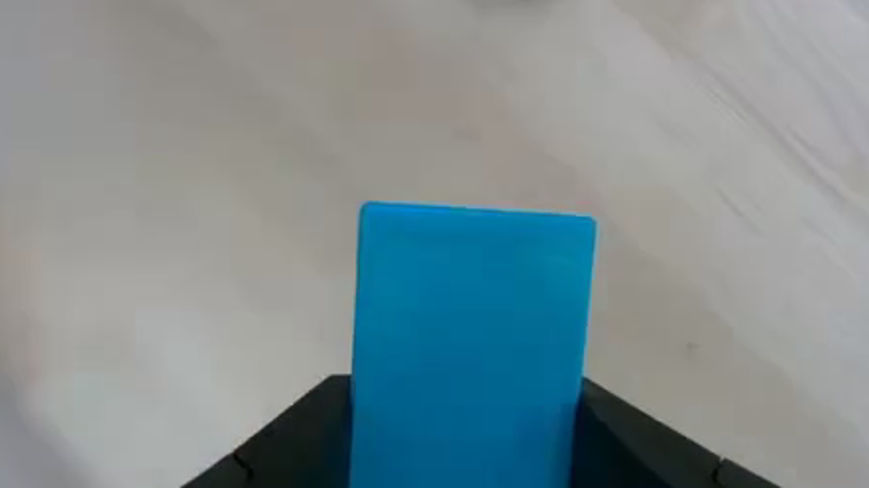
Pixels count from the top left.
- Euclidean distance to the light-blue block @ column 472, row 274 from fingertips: 26 millimeters
